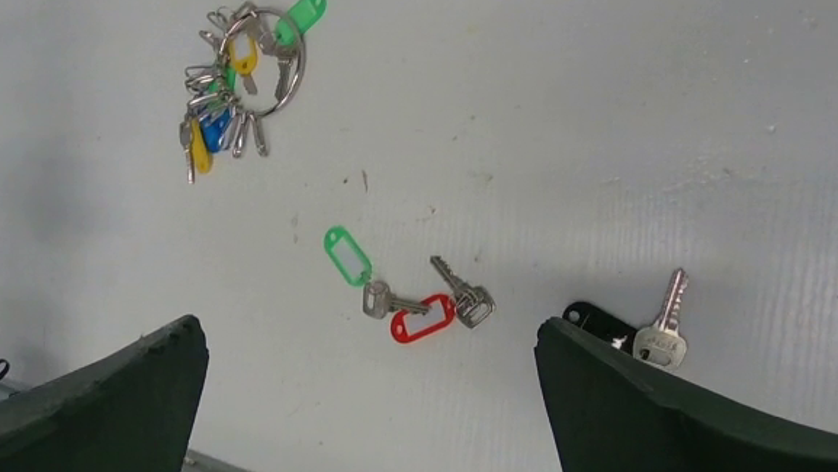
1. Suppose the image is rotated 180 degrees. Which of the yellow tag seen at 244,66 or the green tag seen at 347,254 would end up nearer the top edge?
the green tag
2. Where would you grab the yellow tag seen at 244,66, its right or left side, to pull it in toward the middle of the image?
right
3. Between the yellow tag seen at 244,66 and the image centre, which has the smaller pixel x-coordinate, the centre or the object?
the object
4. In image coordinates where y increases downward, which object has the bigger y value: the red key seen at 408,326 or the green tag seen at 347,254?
the red key
